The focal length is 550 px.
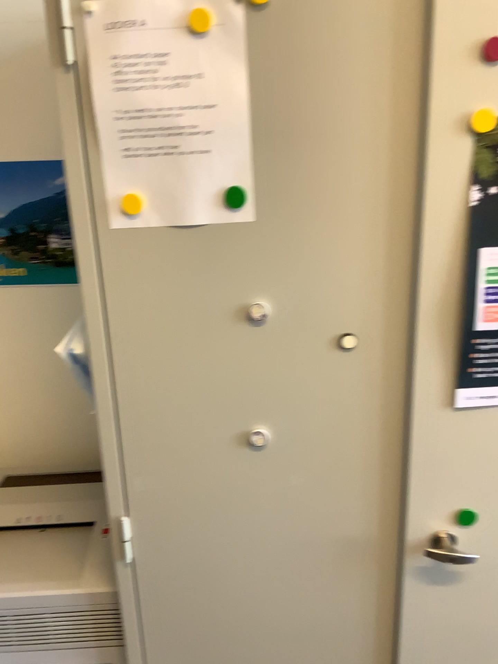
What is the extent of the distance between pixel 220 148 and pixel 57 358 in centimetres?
85

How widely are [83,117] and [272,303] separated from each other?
376 millimetres

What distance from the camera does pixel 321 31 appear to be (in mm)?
726

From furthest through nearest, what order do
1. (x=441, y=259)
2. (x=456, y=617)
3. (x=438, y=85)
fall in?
(x=456, y=617), (x=441, y=259), (x=438, y=85)

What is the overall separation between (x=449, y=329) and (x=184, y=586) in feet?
2.12

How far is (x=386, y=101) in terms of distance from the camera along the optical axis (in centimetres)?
75

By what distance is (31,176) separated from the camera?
4.19 ft

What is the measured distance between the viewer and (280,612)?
1003 mm

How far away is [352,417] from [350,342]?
0.13 meters

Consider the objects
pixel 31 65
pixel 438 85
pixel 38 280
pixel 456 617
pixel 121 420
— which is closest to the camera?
pixel 438 85

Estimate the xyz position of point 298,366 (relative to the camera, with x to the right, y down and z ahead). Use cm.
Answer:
(8, 6, 87)

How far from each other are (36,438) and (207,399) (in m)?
0.80

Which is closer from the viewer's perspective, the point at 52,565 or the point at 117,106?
the point at 117,106

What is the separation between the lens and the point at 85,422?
4.79 feet

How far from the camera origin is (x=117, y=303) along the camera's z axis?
84 cm

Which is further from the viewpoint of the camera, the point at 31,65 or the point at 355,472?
the point at 31,65

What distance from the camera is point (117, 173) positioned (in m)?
0.79

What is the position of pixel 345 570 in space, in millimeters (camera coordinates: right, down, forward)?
(172, 435, 977)

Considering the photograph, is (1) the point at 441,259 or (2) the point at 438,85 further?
(1) the point at 441,259

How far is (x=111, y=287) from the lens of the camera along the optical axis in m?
0.83

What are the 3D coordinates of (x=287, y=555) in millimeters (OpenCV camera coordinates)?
(70, 404, 969)

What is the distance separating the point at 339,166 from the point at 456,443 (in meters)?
0.46

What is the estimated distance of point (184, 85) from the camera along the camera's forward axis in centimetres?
75
